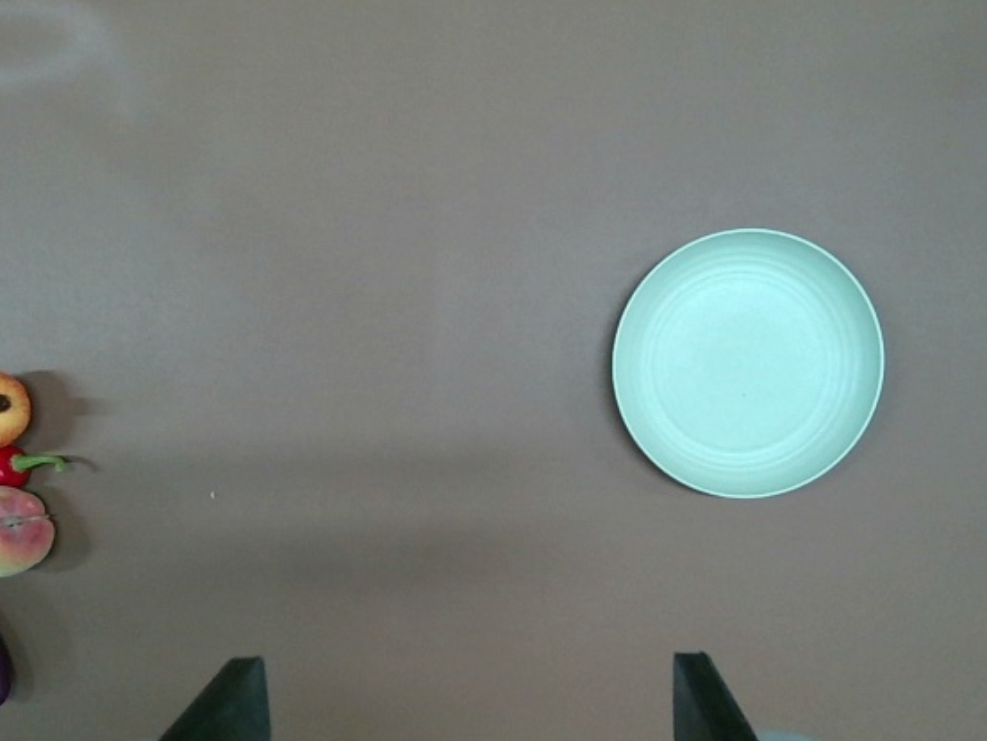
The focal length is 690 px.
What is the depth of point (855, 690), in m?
0.61
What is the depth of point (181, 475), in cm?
63.3
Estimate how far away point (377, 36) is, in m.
0.59
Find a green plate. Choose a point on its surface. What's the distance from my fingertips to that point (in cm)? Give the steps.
Where the fingertips would meet: pixel (470, 666), depth ≈ 16.4 cm
Green plate: pixel (748, 358), depth ≈ 59.6 cm
Ahead = object depth - fingertip depth = 59.6 - 16.4 = 43.2 cm
Right of the fingertips ≈ 21.1 cm
Down from the fingertips ≈ -10.9 cm
Total distance = √(ahead² + right² + down²) = √(43.2² + 21.1² + (-10.9)²) = 49.3 cm
